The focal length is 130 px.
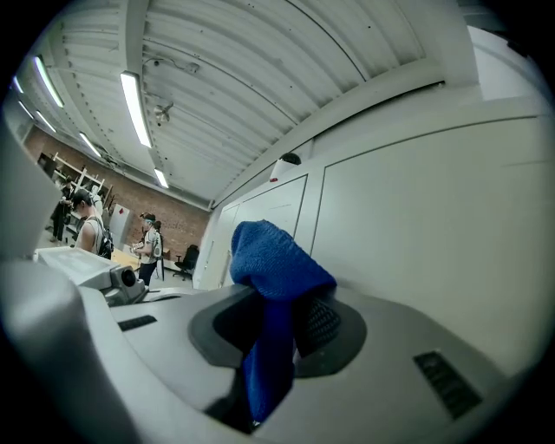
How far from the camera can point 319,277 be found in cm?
7.8

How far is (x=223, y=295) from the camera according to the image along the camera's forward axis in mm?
69

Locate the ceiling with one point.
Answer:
[217, 78]

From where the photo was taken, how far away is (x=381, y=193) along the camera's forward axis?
0.096m

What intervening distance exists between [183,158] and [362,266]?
3.149 metres

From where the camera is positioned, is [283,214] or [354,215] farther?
[283,214]

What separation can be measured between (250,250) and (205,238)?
4770 mm

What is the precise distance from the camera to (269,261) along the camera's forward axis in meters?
0.078

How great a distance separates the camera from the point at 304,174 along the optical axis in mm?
195

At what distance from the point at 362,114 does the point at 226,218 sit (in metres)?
1.108

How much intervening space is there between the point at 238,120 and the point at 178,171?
103.83 inches

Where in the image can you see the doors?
(451, 218)

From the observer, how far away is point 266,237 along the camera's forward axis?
9.2 centimetres

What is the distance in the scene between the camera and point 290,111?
102.5cm

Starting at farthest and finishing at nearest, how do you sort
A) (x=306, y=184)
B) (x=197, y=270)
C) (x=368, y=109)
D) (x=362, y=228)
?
(x=197, y=270) > (x=368, y=109) > (x=306, y=184) > (x=362, y=228)

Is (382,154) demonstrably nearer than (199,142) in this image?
Yes

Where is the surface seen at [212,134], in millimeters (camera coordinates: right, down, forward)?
(-915, -1136, 1502)

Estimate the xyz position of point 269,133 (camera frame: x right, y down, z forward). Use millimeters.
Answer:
(-113, -963, 1352)

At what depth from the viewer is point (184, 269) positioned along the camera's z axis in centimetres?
389.9
